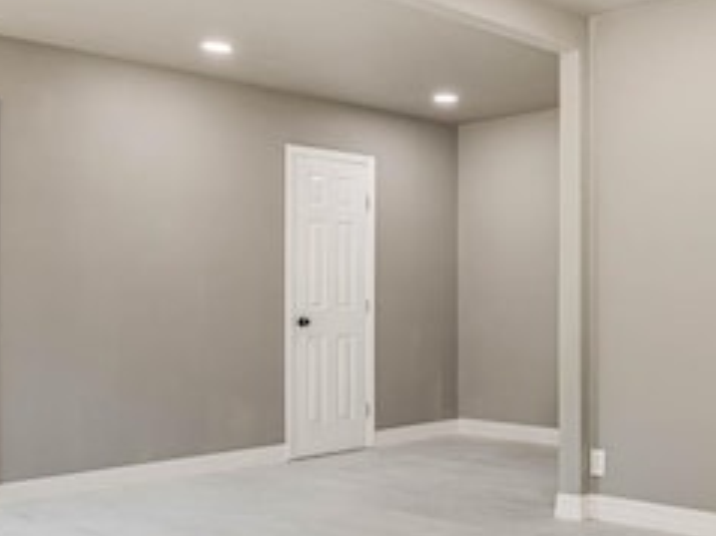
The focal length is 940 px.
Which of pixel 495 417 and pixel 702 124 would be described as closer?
pixel 702 124

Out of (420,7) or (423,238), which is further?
(423,238)

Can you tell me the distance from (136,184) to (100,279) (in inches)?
26.1

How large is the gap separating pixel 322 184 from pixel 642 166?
10.6 ft

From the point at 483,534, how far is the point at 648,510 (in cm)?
87

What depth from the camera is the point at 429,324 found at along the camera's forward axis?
8213mm

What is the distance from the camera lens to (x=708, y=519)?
4.45 meters

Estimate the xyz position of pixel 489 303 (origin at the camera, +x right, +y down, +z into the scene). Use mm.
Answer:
(1154, 312, 8144)

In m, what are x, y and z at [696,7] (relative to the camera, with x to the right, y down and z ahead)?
(1.71, -1.34, 4.59)

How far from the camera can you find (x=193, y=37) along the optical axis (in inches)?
234

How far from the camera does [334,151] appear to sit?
25.0 ft

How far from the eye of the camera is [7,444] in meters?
6.08

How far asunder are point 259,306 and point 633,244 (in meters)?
3.18

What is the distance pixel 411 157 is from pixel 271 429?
2.57 metres

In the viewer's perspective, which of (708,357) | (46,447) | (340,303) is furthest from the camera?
(340,303)

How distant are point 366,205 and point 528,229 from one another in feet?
4.39

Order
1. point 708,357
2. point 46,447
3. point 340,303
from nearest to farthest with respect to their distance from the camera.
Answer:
point 708,357 → point 46,447 → point 340,303

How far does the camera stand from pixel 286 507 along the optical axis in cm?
564

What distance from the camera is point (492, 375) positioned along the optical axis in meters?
8.09

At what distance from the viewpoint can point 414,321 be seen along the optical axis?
26.6 feet

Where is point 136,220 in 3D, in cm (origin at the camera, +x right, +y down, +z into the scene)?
(-136, -30, 663)

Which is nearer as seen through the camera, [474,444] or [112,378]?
[112,378]

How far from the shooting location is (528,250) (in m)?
7.84
